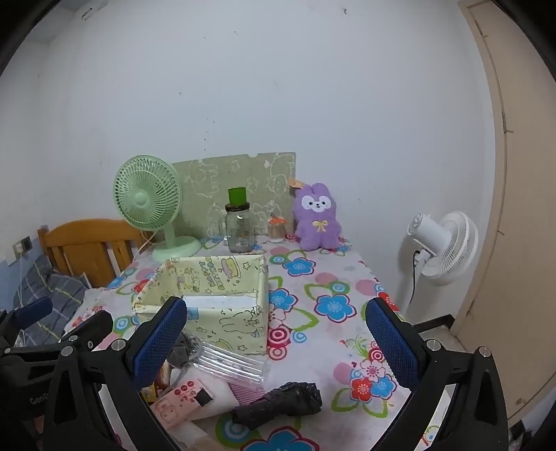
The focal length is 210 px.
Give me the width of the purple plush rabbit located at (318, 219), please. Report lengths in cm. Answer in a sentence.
The breadth of the purple plush rabbit located at (318, 219) is about 12.1 centimeters.

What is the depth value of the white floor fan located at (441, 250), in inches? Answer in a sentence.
Along the camera's viewing axis, the white floor fan located at (441, 250) is 22.9 inches out.

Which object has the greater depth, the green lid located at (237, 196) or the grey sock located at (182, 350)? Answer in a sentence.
When the green lid located at (237, 196) and the grey sock located at (182, 350) are compared by camera distance, the farther is the green lid.

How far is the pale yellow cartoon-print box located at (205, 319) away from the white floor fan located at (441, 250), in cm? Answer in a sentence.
Taking depth into account, the pale yellow cartoon-print box located at (205, 319) and the white floor fan located at (441, 250) are 74.6 centimeters apart.

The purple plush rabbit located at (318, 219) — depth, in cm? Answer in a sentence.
The z-distance from the camera to the purple plush rabbit located at (318, 219) is 61.2 centimeters.

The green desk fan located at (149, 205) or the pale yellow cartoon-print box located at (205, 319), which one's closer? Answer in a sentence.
Of the pale yellow cartoon-print box located at (205, 319) and the green desk fan located at (149, 205), the lower depth value goes to the pale yellow cartoon-print box.

